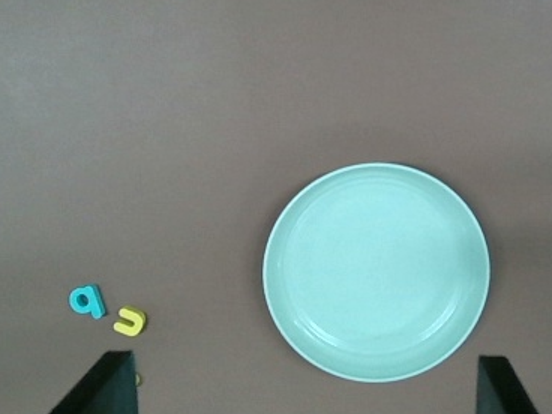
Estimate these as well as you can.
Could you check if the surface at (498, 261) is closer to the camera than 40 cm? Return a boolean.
False
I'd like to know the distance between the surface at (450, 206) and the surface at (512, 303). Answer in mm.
114 mm
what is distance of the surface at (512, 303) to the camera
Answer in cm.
52 cm
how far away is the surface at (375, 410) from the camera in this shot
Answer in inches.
22 in
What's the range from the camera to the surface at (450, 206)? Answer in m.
0.50 m
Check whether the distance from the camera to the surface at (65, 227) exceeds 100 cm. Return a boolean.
False
